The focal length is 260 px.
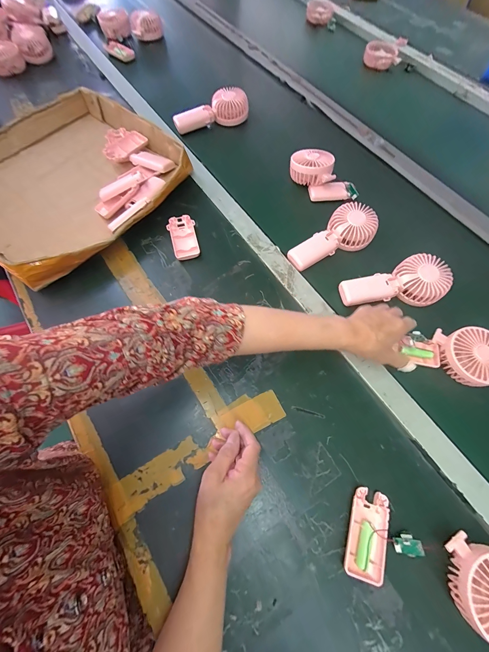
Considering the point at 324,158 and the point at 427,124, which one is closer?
the point at 324,158

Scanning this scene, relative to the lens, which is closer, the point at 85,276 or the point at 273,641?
the point at 273,641

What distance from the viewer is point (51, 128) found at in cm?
61.6

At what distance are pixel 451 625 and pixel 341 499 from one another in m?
0.170

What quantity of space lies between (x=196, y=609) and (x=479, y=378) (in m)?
0.455

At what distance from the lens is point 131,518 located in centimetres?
33.5

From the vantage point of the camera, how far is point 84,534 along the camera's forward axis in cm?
24.5

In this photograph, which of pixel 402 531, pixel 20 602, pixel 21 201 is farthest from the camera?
pixel 21 201

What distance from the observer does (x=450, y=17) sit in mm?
948

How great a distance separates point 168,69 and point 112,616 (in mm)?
1297

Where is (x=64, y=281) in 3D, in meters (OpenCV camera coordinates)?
(-0.342, -0.085, 0.499)

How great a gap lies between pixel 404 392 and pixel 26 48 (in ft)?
4.049

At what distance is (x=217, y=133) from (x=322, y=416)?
72.0cm

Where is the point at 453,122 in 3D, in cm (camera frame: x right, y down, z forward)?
(60.8, -59.4, 76.6)

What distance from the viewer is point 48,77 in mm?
768

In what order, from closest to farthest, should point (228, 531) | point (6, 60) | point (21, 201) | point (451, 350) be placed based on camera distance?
point (228, 531) → point (451, 350) → point (21, 201) → point (6, 60)

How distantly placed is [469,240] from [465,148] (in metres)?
0.400

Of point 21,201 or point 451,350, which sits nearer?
point 451,350

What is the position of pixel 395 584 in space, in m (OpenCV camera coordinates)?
(0.183, 0.313, 0.319)

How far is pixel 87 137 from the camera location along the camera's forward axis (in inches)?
24.02

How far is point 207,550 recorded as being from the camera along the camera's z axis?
285mm

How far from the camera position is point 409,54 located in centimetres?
83.4

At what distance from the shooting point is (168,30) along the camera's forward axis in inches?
33.64
